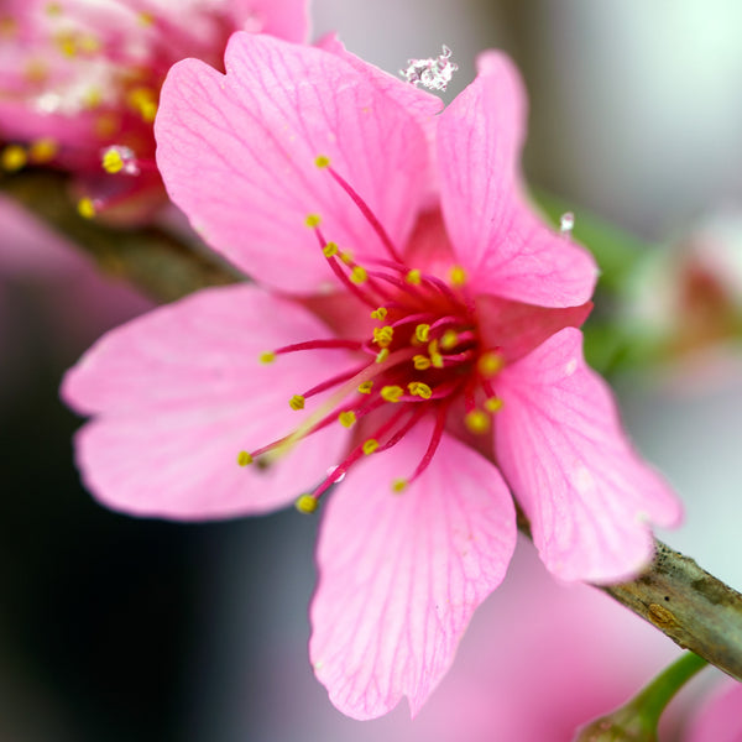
<question>How far off is the spot at x=218, y=479 from the pink petal @ x=406, y=571?</question>
<answer>~1.1 cm</answer>
<question>How far off is the pink flowering cherry @ x=370, y=355 from the spot at x=430, y=383?</question>
<answer>~0.3 cm</answer>
<question>How far off is the spot at x=259, y=98 from the spot at x=309, y=139?</question>
<answer>~0.3 cm</answer>
<question>The spot at x=259, y=98 — depth?</question>
<answer>~6.4 cm</answer>
<question>How far back from the lens is the pink flowering cherry @ x=370, y=355?</question>
<answer>~7.1 cm</answer>
<question>Give the depth of the pink petal @ x=406, y=571 relative to the camera.</question>
<answer>~6.7 cm</answer>
